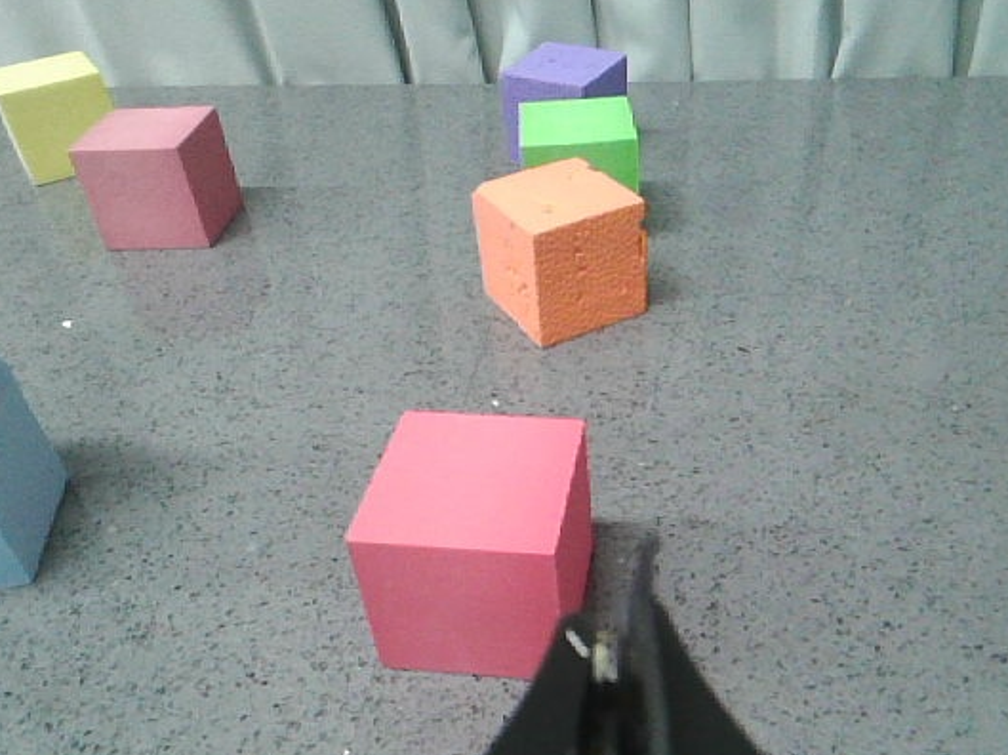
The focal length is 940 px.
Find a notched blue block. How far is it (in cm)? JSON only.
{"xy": [27, 471], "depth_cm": 35.3}
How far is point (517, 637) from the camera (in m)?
0.288
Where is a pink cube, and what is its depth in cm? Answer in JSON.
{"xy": [469, 538], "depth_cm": 26.8}
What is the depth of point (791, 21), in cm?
69.6
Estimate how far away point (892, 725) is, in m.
0.283
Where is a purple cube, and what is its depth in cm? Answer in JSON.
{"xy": [557, 71], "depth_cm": 57.1}
